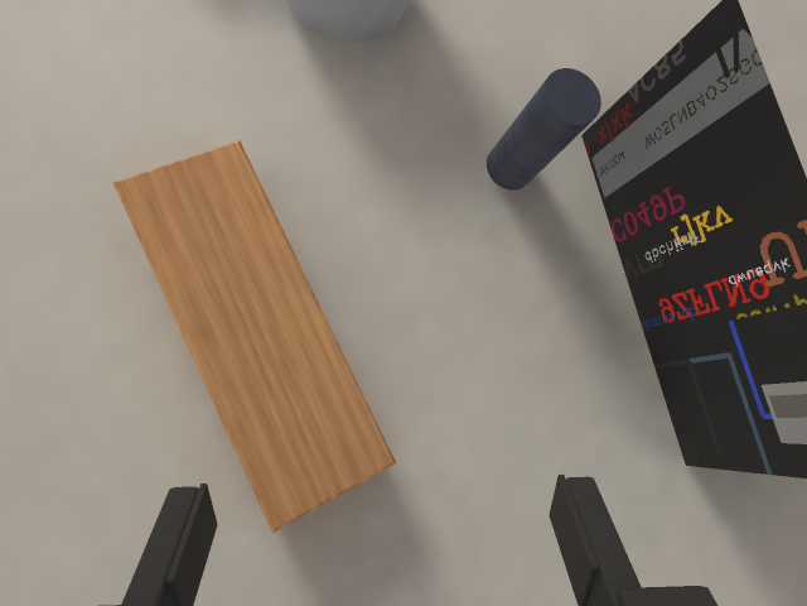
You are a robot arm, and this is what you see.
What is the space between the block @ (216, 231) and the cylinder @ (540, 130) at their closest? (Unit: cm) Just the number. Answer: 9.4
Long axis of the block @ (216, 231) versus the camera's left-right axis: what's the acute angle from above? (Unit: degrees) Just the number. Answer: 63
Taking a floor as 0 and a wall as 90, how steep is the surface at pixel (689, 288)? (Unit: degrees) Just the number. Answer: 90
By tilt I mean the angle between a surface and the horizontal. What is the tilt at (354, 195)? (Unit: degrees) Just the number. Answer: 0
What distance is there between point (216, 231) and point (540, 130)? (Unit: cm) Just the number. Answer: 11.7
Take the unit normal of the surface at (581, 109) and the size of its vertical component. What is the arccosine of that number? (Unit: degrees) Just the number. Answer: 0
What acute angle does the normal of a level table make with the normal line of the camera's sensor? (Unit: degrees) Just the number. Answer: 18
